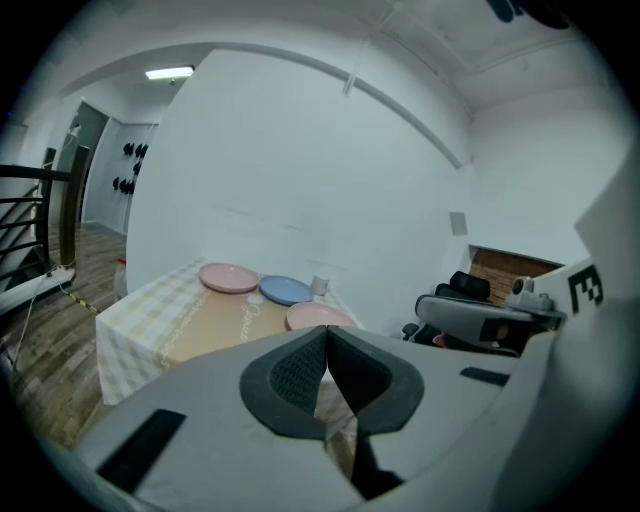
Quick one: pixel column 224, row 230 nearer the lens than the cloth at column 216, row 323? No
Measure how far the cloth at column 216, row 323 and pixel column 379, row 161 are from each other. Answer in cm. I get 113.2 centimetres.
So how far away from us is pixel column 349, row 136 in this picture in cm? Roughly 76.3 centimetres.
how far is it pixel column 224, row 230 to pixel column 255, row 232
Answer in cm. Best guess: 16.5 centimetres.
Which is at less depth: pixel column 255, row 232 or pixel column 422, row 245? That's pixel column 255, row 232.
